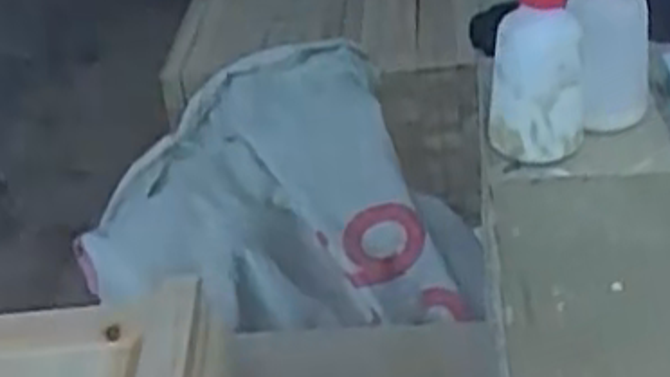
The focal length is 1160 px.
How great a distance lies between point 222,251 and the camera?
1.221 m

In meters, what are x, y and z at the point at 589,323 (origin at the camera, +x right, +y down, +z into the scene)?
(0.138, 0.073, 0.626)

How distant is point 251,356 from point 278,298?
141mm

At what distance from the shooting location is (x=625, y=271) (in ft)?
2.144

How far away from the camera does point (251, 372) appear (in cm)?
104.1

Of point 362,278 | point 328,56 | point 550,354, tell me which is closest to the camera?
point 550,354

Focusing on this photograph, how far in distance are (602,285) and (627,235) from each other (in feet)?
0.149

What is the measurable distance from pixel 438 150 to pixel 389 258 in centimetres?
55.4

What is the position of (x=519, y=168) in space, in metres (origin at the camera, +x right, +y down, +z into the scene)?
(0.120, -0.013, 0.750)

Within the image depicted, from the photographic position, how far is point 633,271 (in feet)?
2.147

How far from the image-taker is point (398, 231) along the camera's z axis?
112.4 centimetres

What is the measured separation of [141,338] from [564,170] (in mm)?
290

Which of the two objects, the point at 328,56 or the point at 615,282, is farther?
the point at 328,56

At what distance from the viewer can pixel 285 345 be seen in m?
1.021

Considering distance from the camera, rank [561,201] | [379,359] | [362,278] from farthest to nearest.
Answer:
[362,278] > [379,359] > [561,201]

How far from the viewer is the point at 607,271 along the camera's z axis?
25.75 inches

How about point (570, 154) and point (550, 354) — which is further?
point (570, 154)

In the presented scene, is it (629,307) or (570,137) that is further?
(570,137)

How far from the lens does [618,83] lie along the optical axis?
0.757m

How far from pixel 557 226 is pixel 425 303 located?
468 millimetres

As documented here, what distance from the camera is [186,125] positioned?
1359 mm

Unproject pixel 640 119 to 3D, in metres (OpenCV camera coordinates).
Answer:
(0.209, -0.047, 0.784)

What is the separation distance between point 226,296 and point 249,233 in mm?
73
